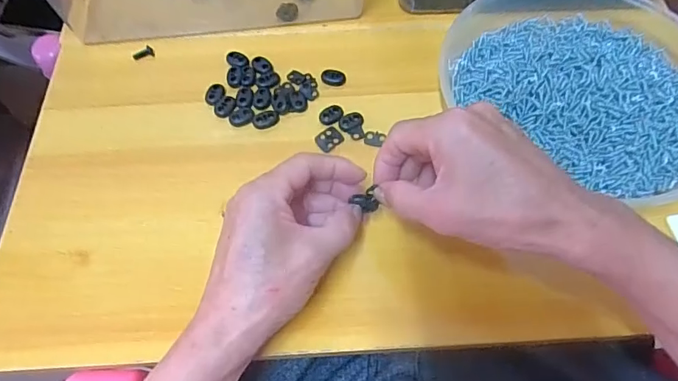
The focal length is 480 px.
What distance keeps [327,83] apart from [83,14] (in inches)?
9.95

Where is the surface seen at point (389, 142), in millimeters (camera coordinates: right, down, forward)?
(32, -31, 305)

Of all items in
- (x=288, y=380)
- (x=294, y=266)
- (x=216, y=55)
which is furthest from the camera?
(x=216, y=55)

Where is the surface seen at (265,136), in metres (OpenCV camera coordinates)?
(-0.062, -0.046, 0.408)

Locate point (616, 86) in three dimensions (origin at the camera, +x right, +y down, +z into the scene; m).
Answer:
(0.214, -0.081, 0.370)

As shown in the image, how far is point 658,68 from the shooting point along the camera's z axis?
1.306 ft

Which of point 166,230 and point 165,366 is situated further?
point 166,230

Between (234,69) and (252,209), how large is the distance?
0.650 feet

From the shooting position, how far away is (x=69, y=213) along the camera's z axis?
1.187 ft

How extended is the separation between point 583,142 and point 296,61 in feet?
0.829

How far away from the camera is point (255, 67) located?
0.435 metres

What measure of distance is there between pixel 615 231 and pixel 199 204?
284 millimetres

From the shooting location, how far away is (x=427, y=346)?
0.324 meters

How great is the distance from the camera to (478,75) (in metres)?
0.406

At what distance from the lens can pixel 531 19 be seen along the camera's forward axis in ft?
1.500

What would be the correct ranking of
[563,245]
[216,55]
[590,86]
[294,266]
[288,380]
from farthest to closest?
[216,55]
[590,86]
[288,380]
[294,266]
[563,245]

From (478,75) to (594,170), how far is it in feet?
0.394

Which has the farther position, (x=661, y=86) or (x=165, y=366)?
(x=661, y=86)

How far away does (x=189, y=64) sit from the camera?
1.432 feet

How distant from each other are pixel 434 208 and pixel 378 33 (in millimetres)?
241

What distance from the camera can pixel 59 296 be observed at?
0.336 meters

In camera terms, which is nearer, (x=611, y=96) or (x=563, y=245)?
(x=563, y=245)

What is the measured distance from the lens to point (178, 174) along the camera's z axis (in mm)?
388
